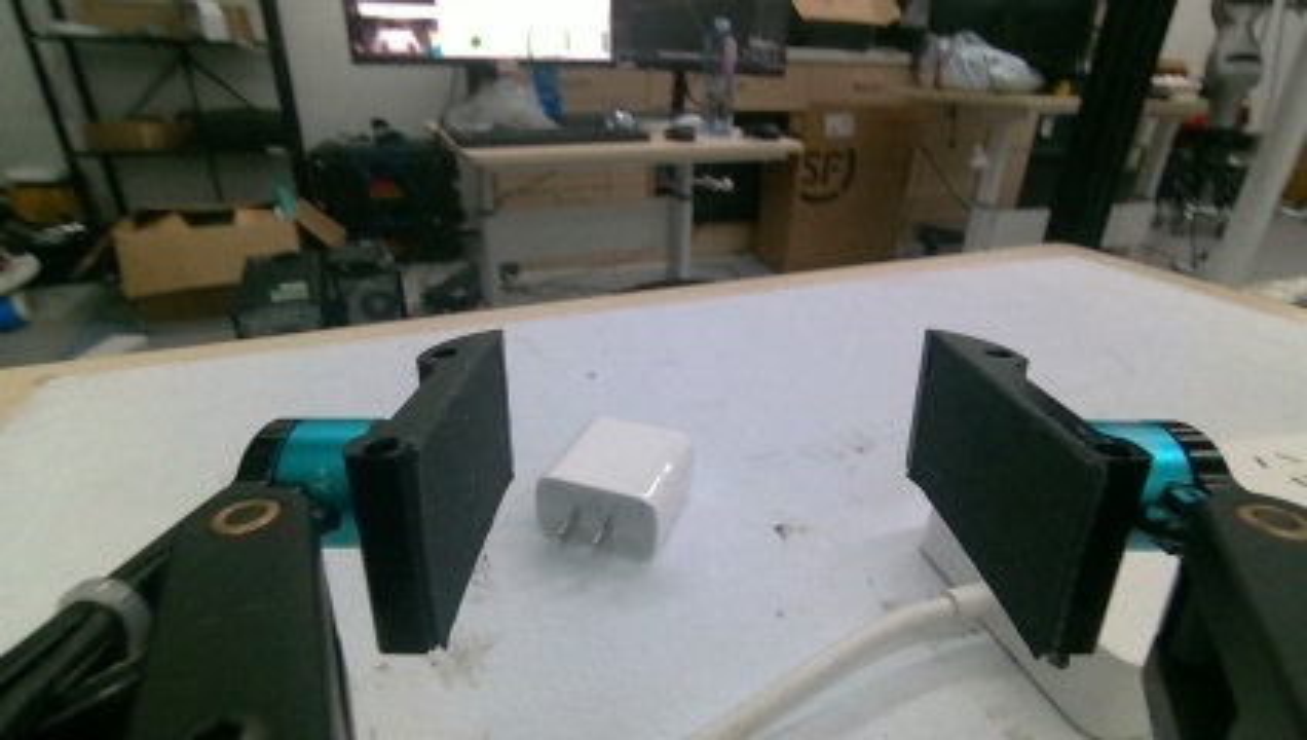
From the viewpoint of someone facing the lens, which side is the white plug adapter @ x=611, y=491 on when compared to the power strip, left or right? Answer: right
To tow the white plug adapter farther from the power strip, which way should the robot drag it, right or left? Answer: left
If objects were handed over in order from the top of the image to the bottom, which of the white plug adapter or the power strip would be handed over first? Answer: the white plug adapter
